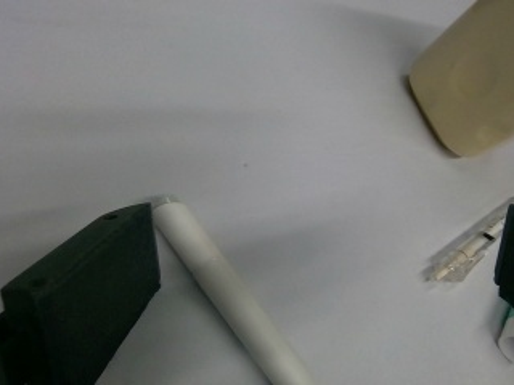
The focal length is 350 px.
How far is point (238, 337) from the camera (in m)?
0.129
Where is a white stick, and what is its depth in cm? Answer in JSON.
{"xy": [228, 289], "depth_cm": 12.8}
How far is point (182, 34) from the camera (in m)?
0.177
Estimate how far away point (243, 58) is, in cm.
19.1
